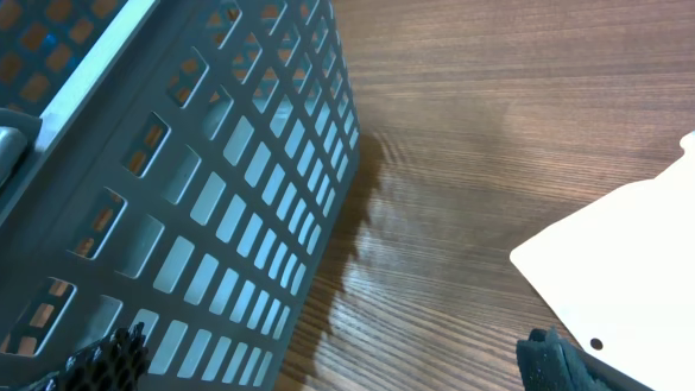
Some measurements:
In the gripper's own frame, what is the left/right and up/down move toward the basket near (189, 178) in centimeters?
left 6.7, up 0.7
On which side, left or right, of the fingers is the white pouch near (629, 273)?
right
I'd like the distance from the camera to the basket near (189, 178). Report lengths in centimeters. Just the number.
18.2
How far ahead of the fingertips, along the gripper's axis, is the white pouch near (629, 273) in centimeters? Just the number.
14.4
